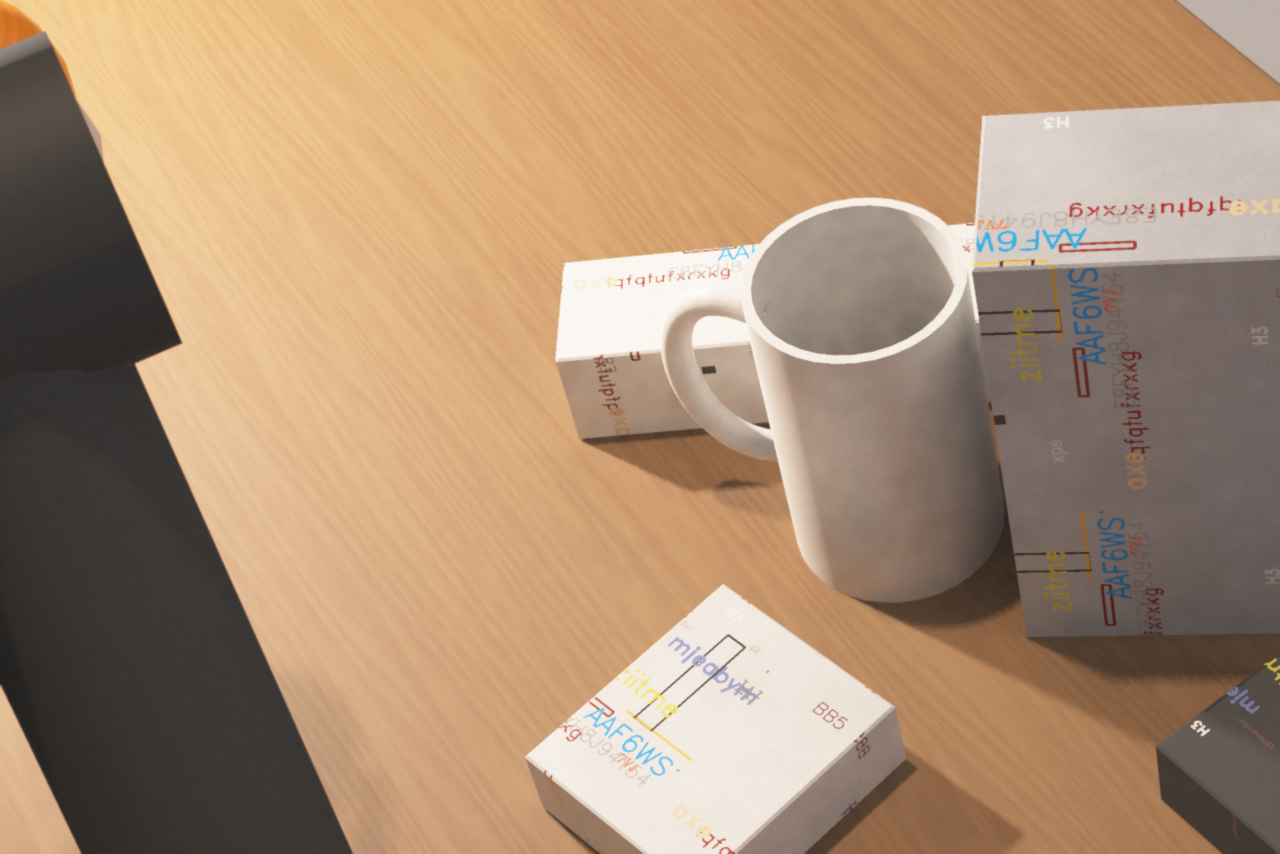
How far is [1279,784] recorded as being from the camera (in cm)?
83.7

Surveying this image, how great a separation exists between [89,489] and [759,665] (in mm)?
364

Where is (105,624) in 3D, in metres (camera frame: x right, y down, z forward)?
(-0.100, 0.037, 0.571)

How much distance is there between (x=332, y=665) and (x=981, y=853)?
221 mm

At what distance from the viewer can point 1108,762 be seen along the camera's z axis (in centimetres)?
88.5

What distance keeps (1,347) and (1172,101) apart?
23.71 inches

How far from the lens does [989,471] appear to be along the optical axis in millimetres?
924

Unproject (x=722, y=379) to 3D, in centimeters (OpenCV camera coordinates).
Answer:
(2.7, -1.5, 98.2)

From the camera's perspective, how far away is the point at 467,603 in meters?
0.970

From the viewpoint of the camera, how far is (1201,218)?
0.799 meters

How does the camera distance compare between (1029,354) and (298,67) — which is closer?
(1029,354)

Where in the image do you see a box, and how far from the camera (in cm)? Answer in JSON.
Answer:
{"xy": [719, 743], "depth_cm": 88.2}

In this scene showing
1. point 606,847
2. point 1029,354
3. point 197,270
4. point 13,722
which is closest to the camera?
point 1029,354

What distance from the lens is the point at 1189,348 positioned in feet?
2.673

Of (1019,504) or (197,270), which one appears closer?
(1019,504)

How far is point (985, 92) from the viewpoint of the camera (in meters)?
1.082

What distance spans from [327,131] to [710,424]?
0.832 feet

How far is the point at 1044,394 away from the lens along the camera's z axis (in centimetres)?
83.6
